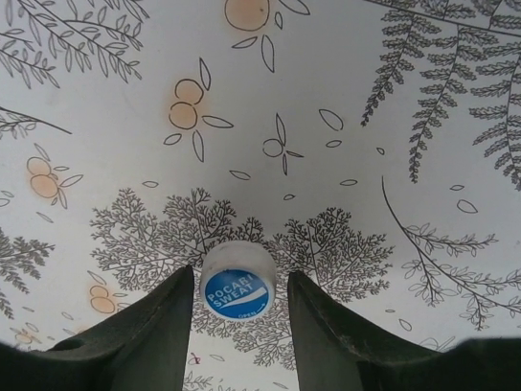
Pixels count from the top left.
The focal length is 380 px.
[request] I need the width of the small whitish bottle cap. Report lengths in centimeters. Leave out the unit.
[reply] 2.8
